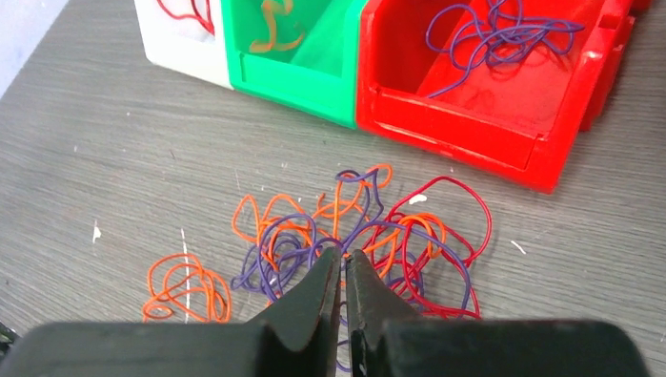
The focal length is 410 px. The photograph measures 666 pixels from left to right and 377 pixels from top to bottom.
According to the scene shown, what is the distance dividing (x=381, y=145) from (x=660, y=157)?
0.512 feet

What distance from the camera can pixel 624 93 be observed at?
22.8 cm

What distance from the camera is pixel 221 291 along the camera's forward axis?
0.282 meters

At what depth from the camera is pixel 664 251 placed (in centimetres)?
18.7

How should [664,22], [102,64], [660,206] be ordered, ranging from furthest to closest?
[102,64] > [664,22] > [660,206]

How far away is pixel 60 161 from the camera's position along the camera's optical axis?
435mm

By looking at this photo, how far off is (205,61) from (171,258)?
0.156 meters

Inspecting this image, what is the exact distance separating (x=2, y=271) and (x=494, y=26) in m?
0.470

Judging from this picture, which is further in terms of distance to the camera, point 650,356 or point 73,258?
point 73,258

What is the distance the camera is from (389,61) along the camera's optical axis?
0.243 m

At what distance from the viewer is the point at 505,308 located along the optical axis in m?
0.204

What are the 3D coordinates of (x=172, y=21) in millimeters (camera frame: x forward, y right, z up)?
(382, -144, 150)

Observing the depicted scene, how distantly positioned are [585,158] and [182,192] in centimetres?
28.7

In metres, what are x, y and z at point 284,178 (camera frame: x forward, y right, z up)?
(0.302, -0.035, 0.007)

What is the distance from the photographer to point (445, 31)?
28.3cm

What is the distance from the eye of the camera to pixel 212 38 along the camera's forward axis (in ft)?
1.362

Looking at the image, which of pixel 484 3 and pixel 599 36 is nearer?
pixel 599 36

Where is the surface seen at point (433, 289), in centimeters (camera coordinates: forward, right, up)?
(22.3, 5.6, -5.6)

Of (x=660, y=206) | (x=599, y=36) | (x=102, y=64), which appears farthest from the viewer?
(x=102, y=64)

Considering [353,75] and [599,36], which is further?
[353,75]

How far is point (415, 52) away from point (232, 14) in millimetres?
130

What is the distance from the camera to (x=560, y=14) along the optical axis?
263mm

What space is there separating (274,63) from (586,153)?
203 millimetres
